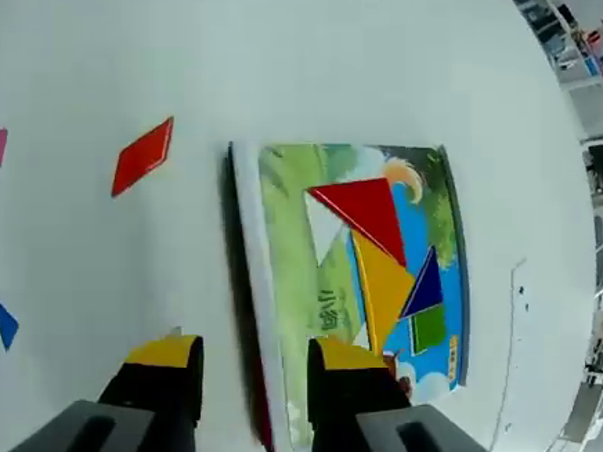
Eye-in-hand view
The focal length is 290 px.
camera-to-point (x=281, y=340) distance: 15.5cm.
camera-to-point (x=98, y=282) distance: 14.4cm.
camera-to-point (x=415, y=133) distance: 23.8cm.
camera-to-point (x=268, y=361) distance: 15.1cm.
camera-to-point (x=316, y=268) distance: 16.8cm.
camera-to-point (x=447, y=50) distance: 28.5cm.
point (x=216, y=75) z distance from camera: 18.1cm.
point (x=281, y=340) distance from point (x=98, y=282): 11.5cm.
